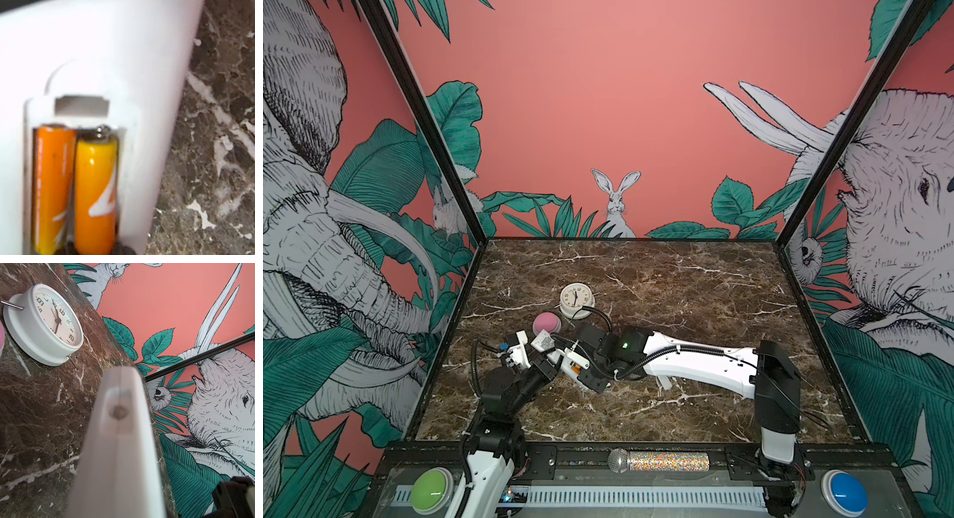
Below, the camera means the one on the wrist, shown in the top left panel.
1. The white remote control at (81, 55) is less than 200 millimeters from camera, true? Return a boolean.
true
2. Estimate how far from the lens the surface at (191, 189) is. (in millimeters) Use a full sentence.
The surface at (191, 189) sits 221 millimeters from the camera.
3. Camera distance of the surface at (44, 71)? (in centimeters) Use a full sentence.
In camera coordinates, the surface at (44, 71) has a depth of 7.1 centimeters.
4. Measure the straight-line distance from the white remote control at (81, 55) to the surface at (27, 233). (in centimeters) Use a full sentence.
The vector from the white remote control at (81, 55) to the surface at (27, 233) has a length of 5.1 centimeters.
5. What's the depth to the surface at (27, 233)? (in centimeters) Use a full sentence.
From the lens, the surface at (27, 233) is about 9.8 centimeters away.
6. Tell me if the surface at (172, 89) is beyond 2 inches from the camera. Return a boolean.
true
